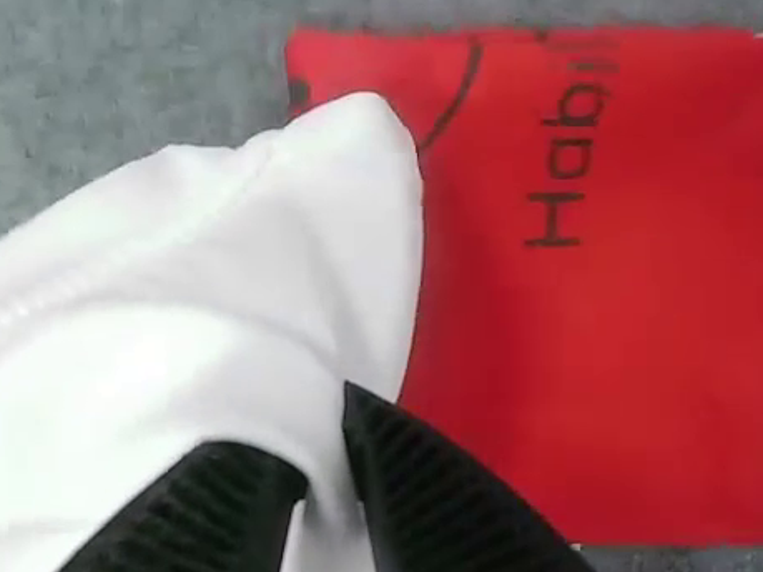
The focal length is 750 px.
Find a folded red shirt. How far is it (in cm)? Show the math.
Position in the image: (647, 281)
Edges: (599, 28), (600, 545)
Size in pixels = sqrt((600 - 599)^2 + (545 - 28)^2) = 517 px
True size: about 15.1 cm
Distance from the camera = focal length * true size / size in pixels = 750 * 15.1 / 517 = 21.9 cm
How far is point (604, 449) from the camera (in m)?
0.223
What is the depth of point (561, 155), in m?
0.216
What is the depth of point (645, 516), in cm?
22.6
